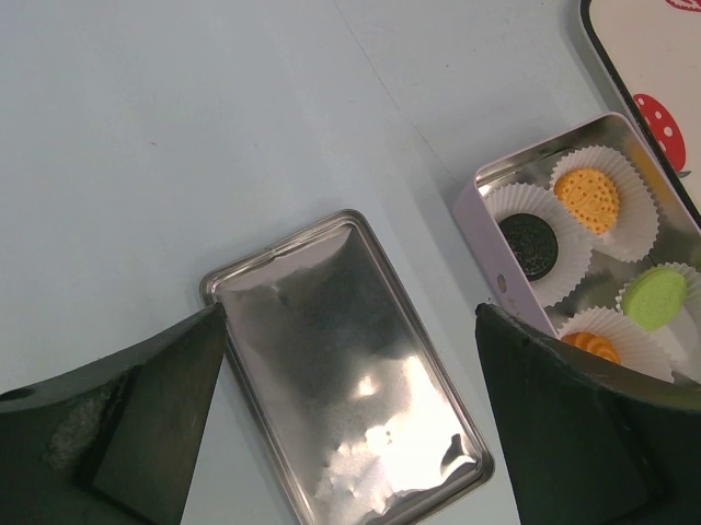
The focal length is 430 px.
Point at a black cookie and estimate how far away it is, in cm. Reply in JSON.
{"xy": [529, 243], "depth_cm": 28.7}
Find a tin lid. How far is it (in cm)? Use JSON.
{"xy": [351, 361], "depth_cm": 27.6}
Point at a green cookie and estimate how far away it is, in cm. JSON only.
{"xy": [655, 295], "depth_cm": 27.3}
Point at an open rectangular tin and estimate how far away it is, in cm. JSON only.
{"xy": [482, 235], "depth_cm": 27.3}
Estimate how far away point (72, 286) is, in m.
0.277
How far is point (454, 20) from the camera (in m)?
0.340
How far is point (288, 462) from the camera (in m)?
0.261
